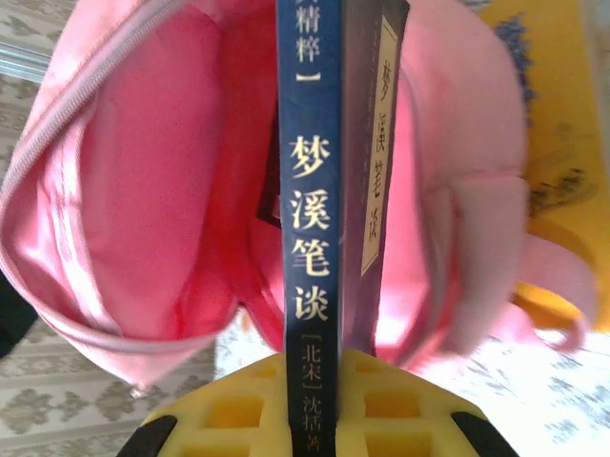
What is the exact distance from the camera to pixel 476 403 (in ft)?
0.21

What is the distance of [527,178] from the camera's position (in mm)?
209

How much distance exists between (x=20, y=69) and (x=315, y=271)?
84.5 centimetres

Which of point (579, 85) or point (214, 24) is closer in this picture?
point (579, 85)

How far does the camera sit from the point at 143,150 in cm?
22.1

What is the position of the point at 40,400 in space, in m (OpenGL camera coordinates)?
(-0.445, -0.287, -0.612)

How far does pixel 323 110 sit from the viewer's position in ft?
0.18

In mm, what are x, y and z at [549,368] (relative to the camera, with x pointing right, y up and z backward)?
(135, -78, -205)

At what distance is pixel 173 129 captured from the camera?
0.782 feet

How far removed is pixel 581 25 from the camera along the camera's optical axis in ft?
0.67

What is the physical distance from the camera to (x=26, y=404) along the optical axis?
23.70 inches

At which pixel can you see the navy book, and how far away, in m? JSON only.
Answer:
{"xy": [310, 172], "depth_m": 0.057}

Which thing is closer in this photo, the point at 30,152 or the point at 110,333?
the point at 30,152

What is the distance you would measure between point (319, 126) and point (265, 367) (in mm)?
53

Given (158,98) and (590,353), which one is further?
(158,98)

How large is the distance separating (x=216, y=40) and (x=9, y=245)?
0.17 m

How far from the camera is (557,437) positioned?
0.20 metres

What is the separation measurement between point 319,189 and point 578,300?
0.603 ft
